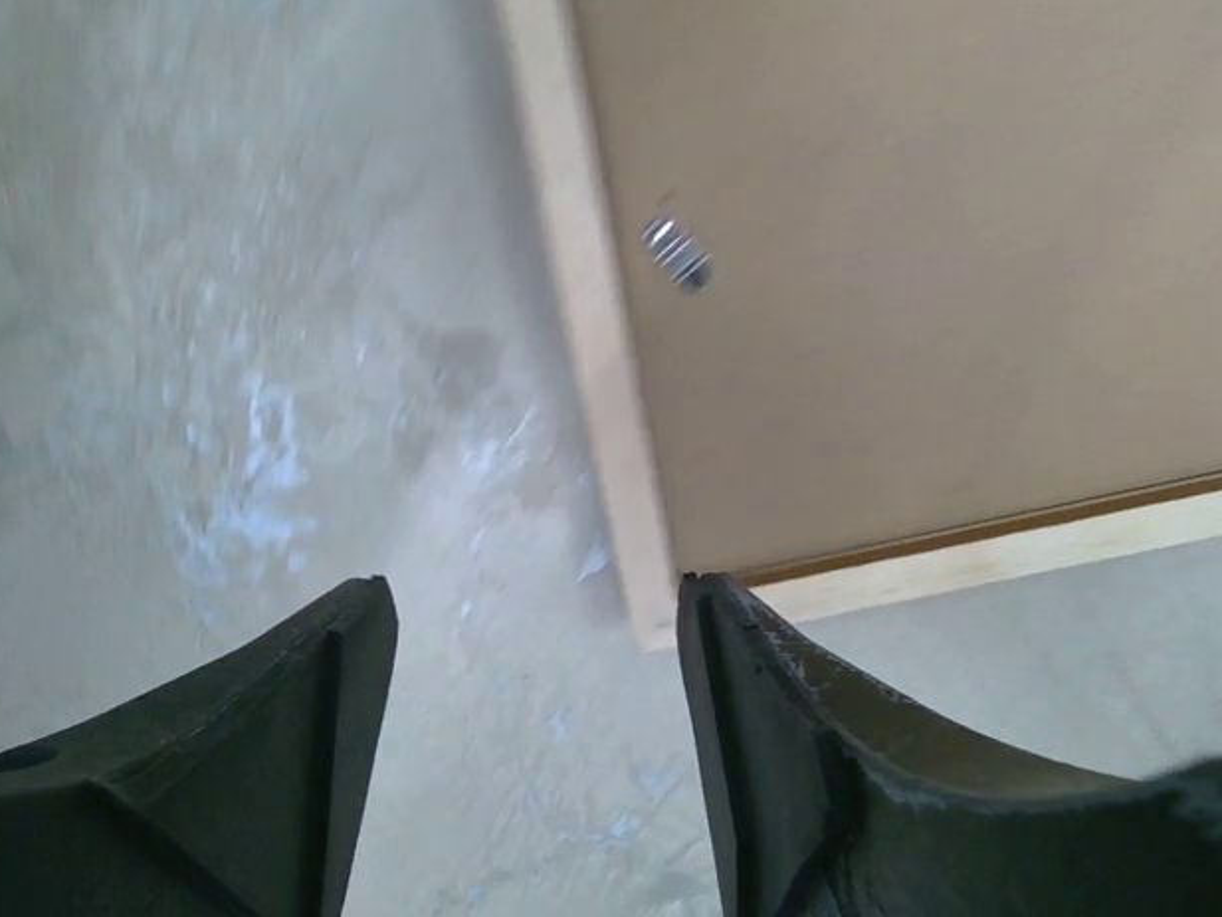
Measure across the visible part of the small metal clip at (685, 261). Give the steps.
Actual size ≈ 2.2 cm
Edges: (648, 224), (706, 282)
Apparent size = √((706 - 648)² + (282 - 224)²) = 82 px
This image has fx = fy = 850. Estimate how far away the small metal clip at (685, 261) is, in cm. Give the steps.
Distance = focal length · actual size / apparent size = 850 · 2.2 / 82 = 22.8 cm
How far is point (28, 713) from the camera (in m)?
0.268
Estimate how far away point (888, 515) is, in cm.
25.7
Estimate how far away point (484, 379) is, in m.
0.240
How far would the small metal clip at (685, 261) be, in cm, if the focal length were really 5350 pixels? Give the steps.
Distance = focal length · actual size / apparent size = 5350 · 2.2 / 82 = 143.5 cm
